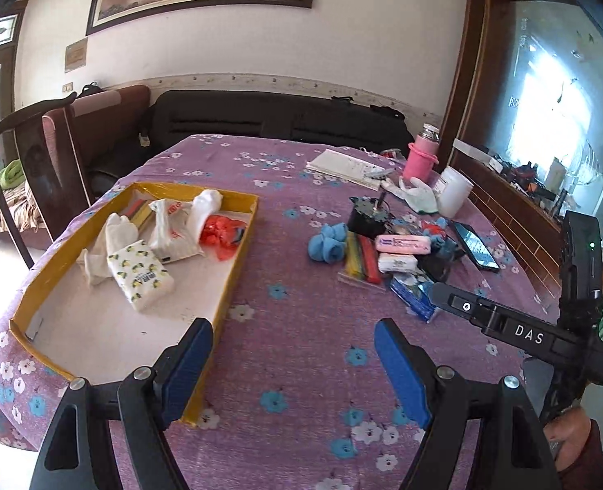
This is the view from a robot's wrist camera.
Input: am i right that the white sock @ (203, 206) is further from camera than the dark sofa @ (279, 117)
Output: no
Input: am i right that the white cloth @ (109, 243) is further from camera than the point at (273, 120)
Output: no
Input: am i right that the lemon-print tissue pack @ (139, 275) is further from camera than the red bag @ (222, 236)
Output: no
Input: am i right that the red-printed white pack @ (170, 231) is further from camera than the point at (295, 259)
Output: no
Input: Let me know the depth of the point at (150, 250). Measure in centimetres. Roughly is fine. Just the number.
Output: 25
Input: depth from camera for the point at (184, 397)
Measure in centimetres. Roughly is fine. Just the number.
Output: 7
